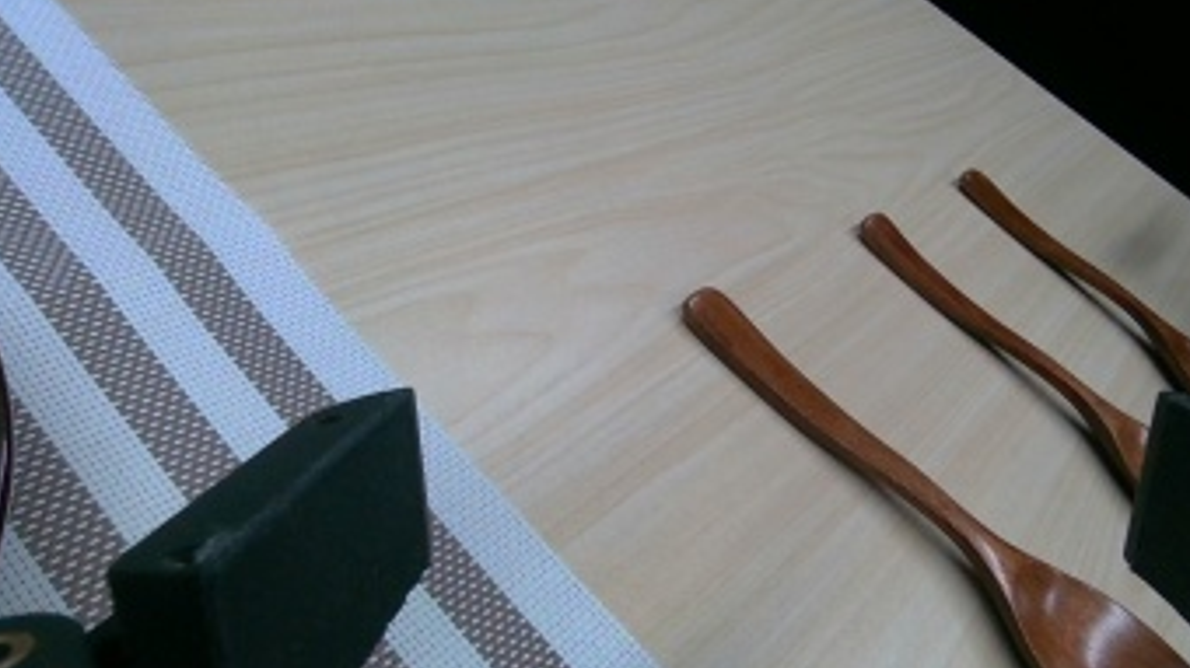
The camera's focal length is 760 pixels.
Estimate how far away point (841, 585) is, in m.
0.190
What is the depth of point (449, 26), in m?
0.282
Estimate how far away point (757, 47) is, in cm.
37.5
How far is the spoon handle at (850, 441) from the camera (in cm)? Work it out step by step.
True size ~ 11.5 cm
Endpoints: (688, 298), (1000, 573)
Size in pixels = sqrt((1000 - 688)**2 + (573 - 298)**2) = 416 px
Depth = focal length * true size / size in pixels = 760 * 11.5 / 416 = 21.0 cm
